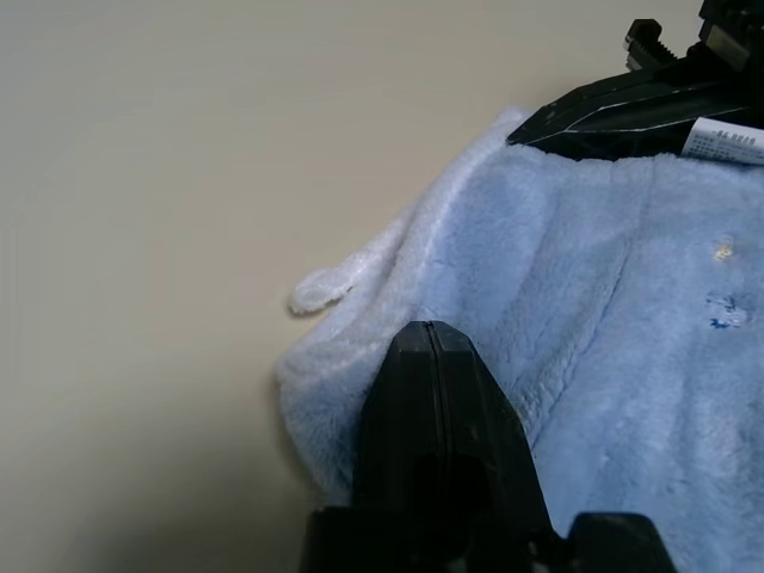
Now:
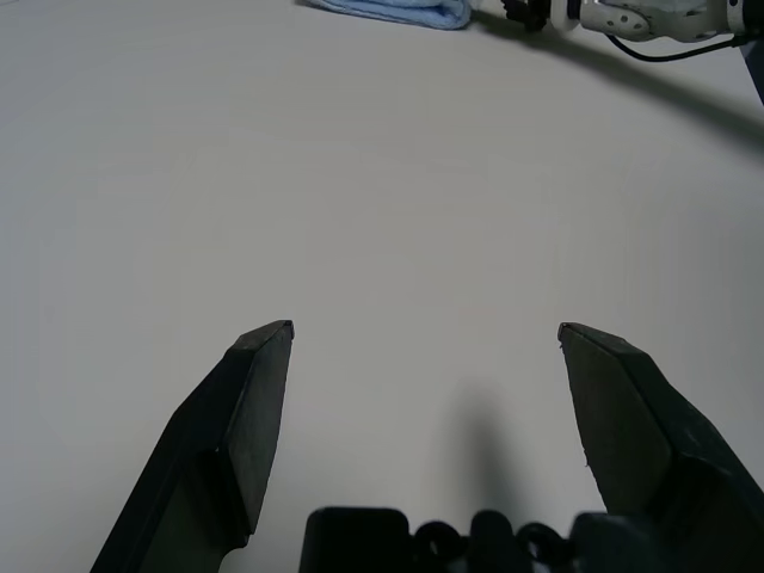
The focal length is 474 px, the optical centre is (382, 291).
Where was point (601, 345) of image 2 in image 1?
on the gripper
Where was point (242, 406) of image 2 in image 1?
on the gripper
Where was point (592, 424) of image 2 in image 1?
on the gripper
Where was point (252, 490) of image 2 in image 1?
on the gripper
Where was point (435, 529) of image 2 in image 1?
on the gripper
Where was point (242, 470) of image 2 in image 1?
on the gripper
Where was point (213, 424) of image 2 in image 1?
on the gripper
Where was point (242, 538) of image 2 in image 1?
on the gripper
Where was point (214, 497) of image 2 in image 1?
on the gripper
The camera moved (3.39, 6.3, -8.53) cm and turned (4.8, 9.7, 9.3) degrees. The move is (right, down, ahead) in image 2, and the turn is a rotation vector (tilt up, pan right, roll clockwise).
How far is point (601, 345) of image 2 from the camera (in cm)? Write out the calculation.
Same point in image 1: it moves with the camera, so can't triangulate
Depth by eye ≈ 10.3 cm
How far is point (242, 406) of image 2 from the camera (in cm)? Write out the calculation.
Same point in image 1: it moves with the camera, so can't triangulate
Depth by eye ≈ 8.8 cm
